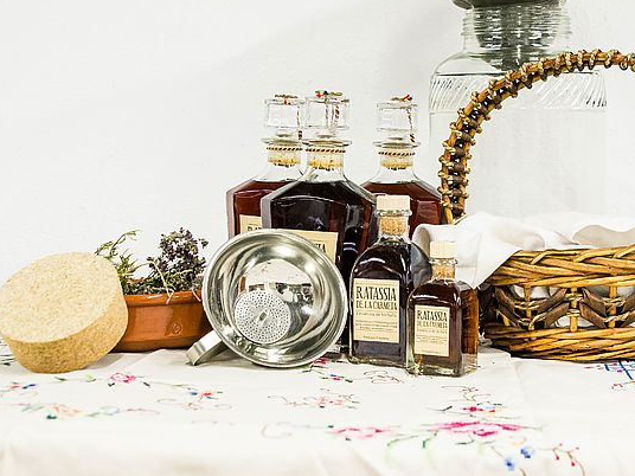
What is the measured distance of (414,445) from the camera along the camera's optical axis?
679 millimetres

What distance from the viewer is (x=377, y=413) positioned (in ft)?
2.43

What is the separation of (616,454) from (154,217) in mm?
920

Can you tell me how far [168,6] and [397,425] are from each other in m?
0.87

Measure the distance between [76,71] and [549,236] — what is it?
0.78 meters

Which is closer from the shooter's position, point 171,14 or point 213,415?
point 213,415

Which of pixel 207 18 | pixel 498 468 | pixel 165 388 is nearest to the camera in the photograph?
pixel 498 468

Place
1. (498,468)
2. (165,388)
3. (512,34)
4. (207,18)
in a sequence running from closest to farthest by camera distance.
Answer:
(498,468) → (165,388) → (512,34) → (207,18)

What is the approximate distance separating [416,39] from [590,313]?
0.61m

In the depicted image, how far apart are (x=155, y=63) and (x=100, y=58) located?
77mm

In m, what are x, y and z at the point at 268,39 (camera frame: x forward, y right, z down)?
(1.41, -0.07, -0.27)

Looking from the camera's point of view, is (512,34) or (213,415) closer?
(213,415)

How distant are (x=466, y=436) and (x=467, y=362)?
181 mm

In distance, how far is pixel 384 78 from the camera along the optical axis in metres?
1.40

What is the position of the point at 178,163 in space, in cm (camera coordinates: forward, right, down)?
(144, -19, -10)

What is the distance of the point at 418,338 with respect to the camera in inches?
33.8

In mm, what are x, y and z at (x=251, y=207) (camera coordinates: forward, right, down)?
(997, -63, -29)

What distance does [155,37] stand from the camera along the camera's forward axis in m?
1.42

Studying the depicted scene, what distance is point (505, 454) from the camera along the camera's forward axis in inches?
26.3

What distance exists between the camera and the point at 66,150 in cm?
146

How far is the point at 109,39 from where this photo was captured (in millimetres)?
1428

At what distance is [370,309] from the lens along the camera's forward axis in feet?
2.90

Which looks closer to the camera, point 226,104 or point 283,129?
point 283,129
